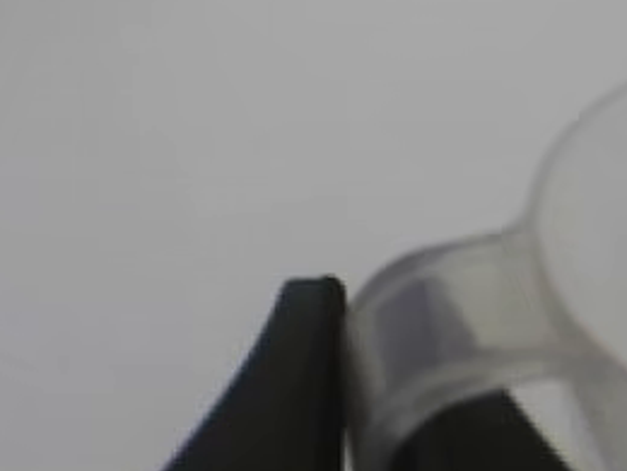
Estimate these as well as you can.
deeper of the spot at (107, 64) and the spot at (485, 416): the spot at (107, 64)
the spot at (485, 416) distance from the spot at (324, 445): 0.5 inches
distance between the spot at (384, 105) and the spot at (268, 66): 2.5 inches
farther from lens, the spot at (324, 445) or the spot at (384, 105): the spot at (384, 105)
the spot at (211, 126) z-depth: 22.1 inches
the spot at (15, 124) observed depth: 23.9 inches
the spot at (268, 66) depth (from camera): 22.2 inches
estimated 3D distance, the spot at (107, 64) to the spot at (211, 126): 3.0 inches
